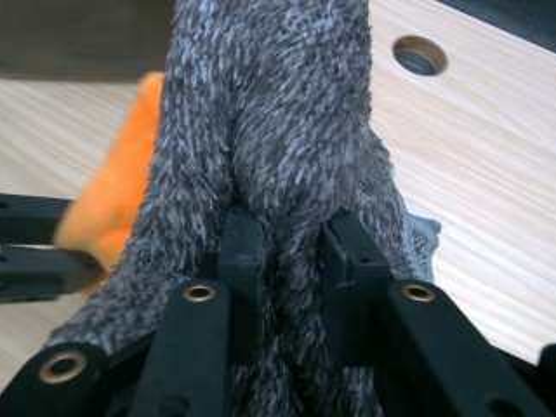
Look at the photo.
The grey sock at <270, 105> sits 3.6 inches from the camera.
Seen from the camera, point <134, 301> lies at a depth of 3.2 inches.
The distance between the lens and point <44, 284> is 4.9 inches.
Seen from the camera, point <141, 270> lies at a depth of 3.4 inches.
